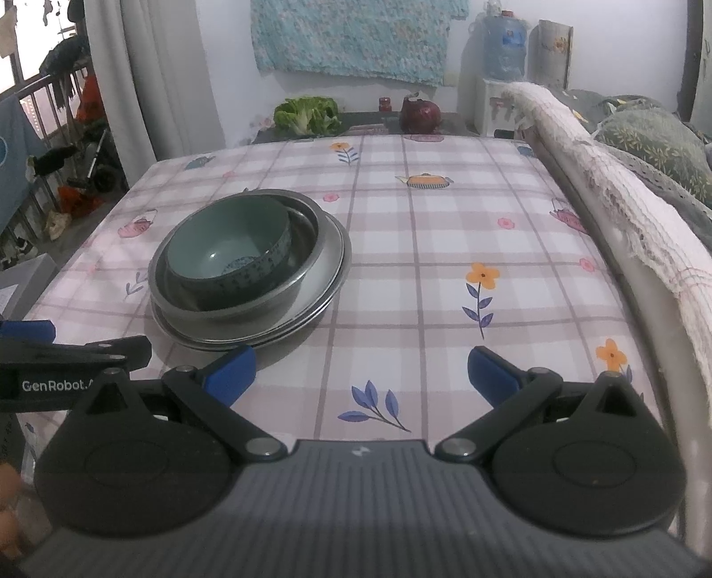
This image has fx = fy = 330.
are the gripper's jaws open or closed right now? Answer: the gripper's jaws are wide open with nothing between them.
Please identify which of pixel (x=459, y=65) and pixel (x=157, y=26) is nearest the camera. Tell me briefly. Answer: Depth-wise, of pixel (x=459, y=65) and pixel (x=157, y=26), the nearer is pixel (x=157, y=26).
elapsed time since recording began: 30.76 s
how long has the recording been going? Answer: it's been going for 30.76 s.
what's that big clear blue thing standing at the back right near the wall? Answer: it looks like a large plastic water bottle.
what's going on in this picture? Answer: a gripper faces a table with a checked, flower-patterned cover, with a stack of dishes on the left and some vegetables at the far end of the room.
